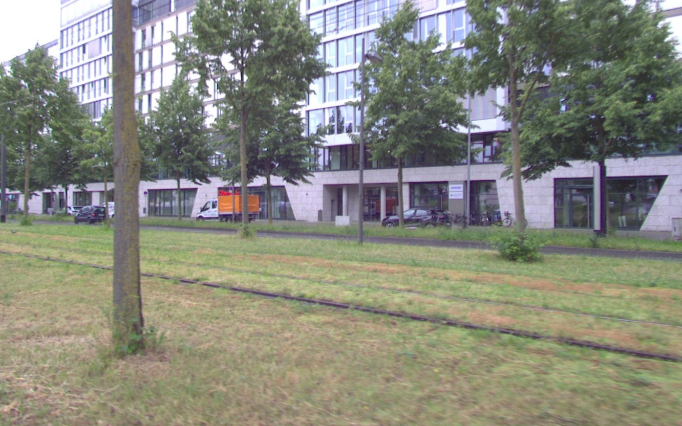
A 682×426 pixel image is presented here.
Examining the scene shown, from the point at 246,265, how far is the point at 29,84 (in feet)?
92.0

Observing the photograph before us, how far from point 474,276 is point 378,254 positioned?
4453mm

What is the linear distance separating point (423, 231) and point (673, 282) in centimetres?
1589

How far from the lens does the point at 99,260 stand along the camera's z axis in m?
11.4

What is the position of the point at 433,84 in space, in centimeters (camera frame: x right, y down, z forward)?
(479, -660, 2716)

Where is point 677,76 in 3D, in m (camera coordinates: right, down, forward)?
(12.14, -4.84, 19.67)

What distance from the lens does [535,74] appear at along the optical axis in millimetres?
13183

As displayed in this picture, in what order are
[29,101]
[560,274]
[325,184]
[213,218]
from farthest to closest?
[325,184] > [213,218] > [29,101] > [560,274]

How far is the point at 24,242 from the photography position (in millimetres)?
16626

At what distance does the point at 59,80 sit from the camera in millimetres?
31710

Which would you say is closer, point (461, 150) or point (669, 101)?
point (669, 101)

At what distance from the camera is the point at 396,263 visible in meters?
11.3

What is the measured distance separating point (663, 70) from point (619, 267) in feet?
41.0

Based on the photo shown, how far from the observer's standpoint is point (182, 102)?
37787mm

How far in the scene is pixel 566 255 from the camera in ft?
43.6

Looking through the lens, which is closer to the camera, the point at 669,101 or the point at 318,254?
the point at 318,254

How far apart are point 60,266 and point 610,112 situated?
1897cm

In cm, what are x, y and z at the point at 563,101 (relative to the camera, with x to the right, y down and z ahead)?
(1037, -514, 2489)

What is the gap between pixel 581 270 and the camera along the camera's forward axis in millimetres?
10787

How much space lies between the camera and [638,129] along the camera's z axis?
20.0 m

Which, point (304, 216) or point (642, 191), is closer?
point (642, 191)

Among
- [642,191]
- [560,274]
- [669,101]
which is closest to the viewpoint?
[560,274]

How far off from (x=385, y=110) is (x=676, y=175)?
19.6 m
